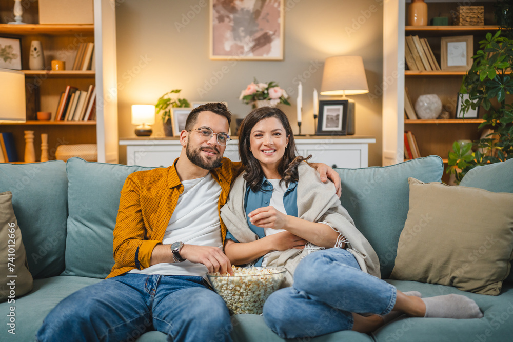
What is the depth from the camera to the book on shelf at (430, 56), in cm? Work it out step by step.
Edges: (421, 38), (436, 70)
True size across the line of sight ~ 31.7 cm
Size in the image = sqrt((436 - 421)**2 + (70 - 38)**2) = 35 px
Focal length ~ 360 px
Depth = focal length * true size / size in the image = 360 * 31.7 / 35 = 326.1 cm
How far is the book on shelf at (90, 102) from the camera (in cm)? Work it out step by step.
Edges: (95, 86), (84, 120)
True size across the line of sight ~ 32.0 cm
Size in the image = sqrt((95 - 84)**2 + (120 - 86)**2) = 36 px
Depth = focal length * true size / size in the image = 360 * 32.0 / 36 = 320.0 cm
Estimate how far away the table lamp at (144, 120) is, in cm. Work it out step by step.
Edges: (143, 104), (143, 136)
True size across the line of sight ~ 28.9 cm
Size in the image = 136 - 104 = 32 px
Depth = focal length * true size / size in the image = 360 * 28.9 / 32 = 325.1 cm
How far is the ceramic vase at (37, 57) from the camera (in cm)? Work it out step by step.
Edges: (36, 40), (36, 70)
True size across the line of sight ~ 26.2 cm
Size in the image = 70 - 40 = 30 px
Depth = focal length * true size / size in the image = 360 * 26.2 / 30 = 314.4 cm
